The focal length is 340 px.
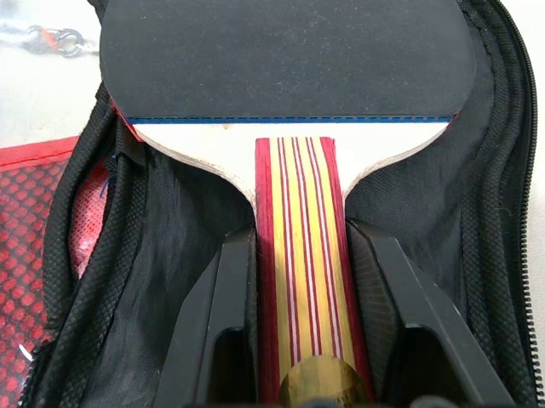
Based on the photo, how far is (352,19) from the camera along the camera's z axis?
0.130 metres

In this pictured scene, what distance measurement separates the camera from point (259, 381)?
2.71 inches

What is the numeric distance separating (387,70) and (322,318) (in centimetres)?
9.5

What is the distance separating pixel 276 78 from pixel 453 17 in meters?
0.082

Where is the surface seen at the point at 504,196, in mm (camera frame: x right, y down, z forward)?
(92, -3, 129)

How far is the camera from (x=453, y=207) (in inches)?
4.99

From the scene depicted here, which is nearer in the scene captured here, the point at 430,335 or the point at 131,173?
the point at 430,335

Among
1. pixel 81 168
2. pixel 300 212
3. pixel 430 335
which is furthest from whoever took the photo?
pixel 81 168

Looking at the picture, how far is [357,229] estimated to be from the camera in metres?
0.083

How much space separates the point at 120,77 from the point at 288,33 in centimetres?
6.3

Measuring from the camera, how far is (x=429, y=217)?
12.3 centimetres

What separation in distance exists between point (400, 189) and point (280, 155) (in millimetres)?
55

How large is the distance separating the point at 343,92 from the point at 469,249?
0.234ft

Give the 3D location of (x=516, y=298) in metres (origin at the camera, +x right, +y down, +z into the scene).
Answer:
(0.081, 0.031, 0.108)

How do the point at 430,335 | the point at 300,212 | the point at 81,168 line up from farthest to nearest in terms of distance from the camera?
1. the point at 81,168
2. the point at 300,212
3. the point at 430,335

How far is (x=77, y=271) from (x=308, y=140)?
85 millimetres

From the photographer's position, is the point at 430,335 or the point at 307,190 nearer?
the point at 430,335

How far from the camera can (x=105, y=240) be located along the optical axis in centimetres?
10.7

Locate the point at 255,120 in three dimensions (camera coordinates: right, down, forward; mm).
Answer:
(-4, -28, 112)

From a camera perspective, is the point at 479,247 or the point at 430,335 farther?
the point at 479,247

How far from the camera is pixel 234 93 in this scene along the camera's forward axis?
0.116m

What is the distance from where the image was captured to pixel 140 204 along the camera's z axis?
0.120 m

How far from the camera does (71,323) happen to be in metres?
0.093
